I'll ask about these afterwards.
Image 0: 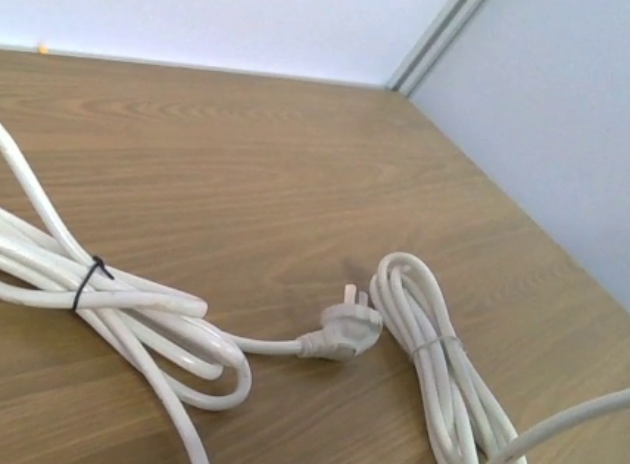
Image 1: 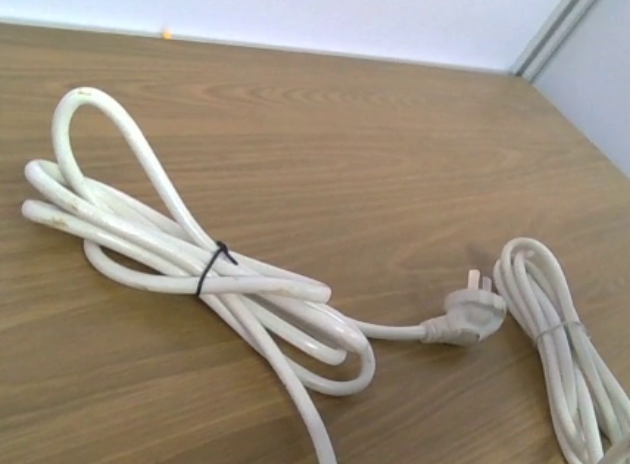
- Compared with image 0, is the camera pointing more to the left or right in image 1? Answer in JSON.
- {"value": "left"}
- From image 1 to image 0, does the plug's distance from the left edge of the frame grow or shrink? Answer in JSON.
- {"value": "shrink"}
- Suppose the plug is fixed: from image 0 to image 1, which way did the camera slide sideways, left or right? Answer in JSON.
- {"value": "left"}
